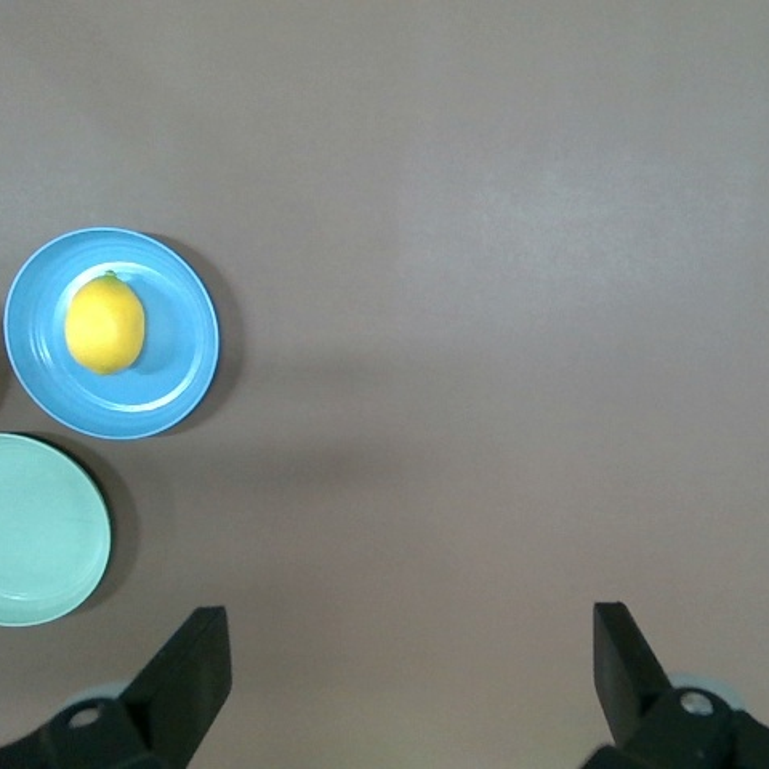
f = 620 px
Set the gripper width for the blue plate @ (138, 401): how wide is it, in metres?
approximately 0.197 metres
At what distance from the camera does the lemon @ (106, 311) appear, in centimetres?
approximately 52.7 centimetres
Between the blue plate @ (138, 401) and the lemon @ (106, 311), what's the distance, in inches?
approximately 4.1 inches
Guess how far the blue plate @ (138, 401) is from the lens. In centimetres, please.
approximately 59.4 centimetres
